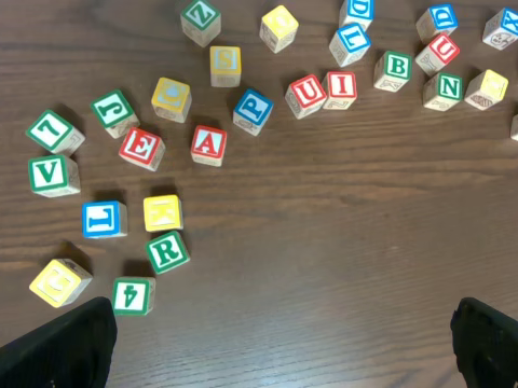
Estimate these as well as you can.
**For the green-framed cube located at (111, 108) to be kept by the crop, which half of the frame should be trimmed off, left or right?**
Right

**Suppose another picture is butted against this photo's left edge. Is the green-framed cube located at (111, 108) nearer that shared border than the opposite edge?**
Yes

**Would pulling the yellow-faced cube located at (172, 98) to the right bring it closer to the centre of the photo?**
Yes

